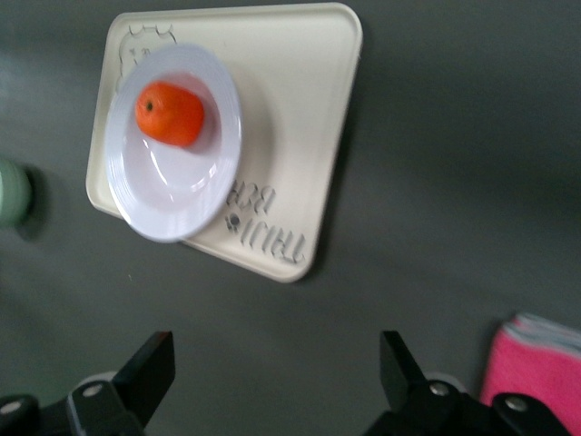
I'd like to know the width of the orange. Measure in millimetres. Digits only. 74
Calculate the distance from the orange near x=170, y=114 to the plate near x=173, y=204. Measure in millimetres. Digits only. 111
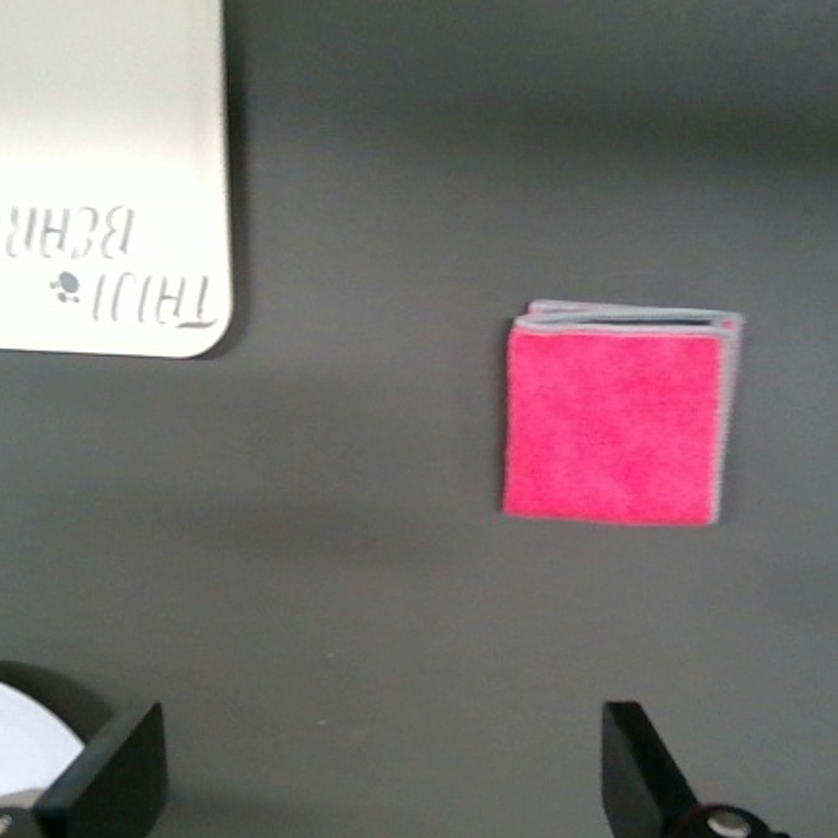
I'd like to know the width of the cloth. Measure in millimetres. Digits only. 122
